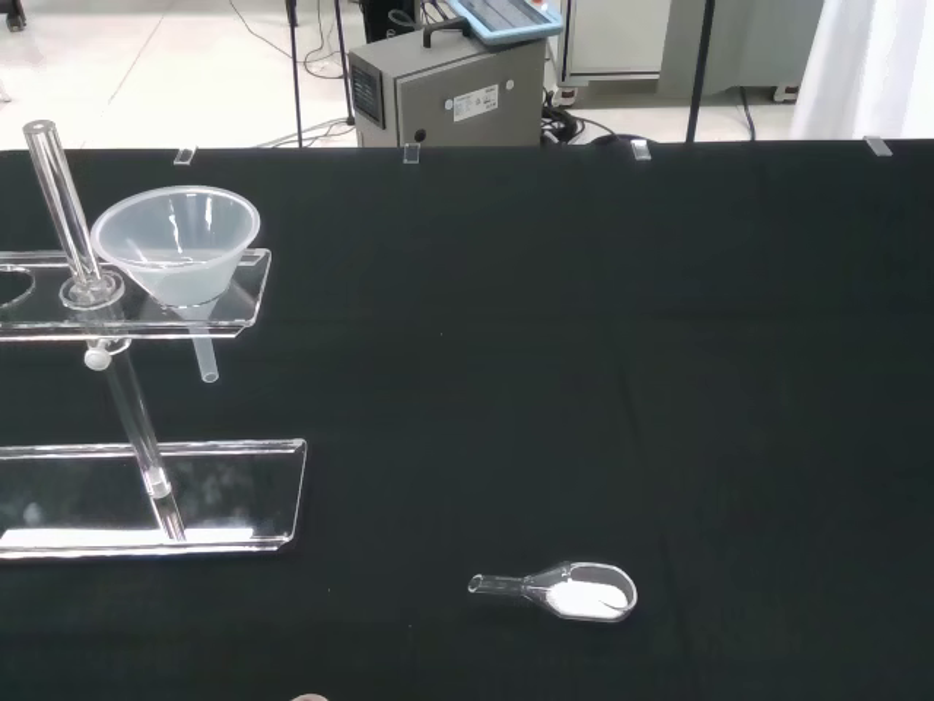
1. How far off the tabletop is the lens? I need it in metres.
approximately 0.496 m
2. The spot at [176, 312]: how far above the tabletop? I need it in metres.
approximately 0.184 m
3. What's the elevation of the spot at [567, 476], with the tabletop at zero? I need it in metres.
approximately 0.000 m
